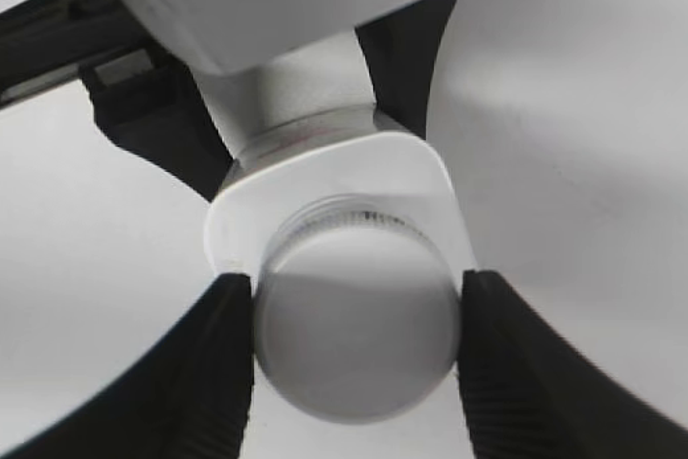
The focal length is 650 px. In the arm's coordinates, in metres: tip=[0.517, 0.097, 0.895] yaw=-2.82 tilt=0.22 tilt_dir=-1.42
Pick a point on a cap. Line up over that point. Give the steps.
Cap: pixel (356, 322)
Spot straight below the gripper: (359, 322)
Error right in the picture ≈ -0.001 m
Error up in the picture ≈ 0.001 m
Picture right, in the arm's axes = (cos(yaw), sin(yaw)) = (cos(-2.82), sin(-2.82)) = (-0.949, -0.316)
Picture up, in the arm's axes = (-sin(yaw), cos(yaw)) = (0.316, -0.949)
Move = error right × picture right + error up × picture up = -0.001 × (-0.949, -0.316) + 0.001 × (0.316, -0.949) = (0.001, -0.001) m
Target = tip + move = (0.517, 0.097) + (0.001, -0.001) = (0.518, 0.096) m
Length of the move = √(0.001² + (-0.001)²) = 0.001 m
Already lined up (within 0.02 m)? 0.001 < 0.02, so yes
